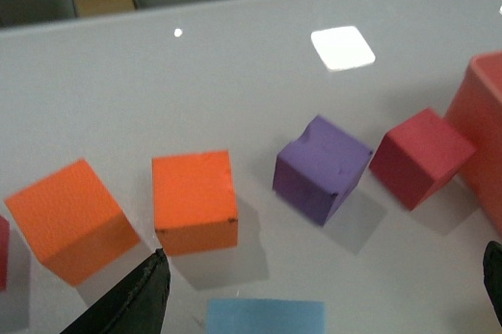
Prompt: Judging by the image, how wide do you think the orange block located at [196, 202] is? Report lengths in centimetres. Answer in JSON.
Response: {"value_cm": 6}

